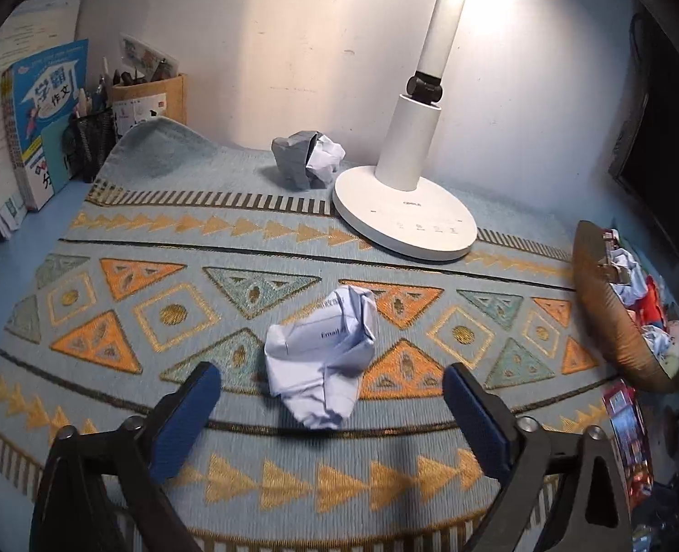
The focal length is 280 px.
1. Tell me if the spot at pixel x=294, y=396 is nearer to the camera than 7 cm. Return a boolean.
false
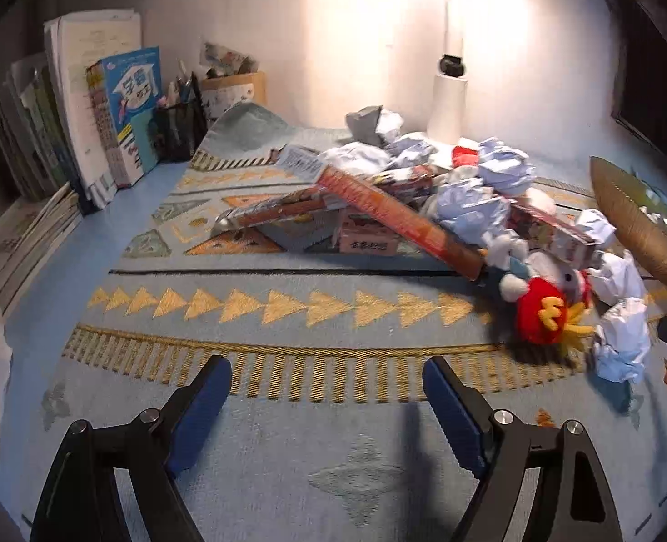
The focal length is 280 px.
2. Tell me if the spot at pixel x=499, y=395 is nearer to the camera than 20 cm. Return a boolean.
true
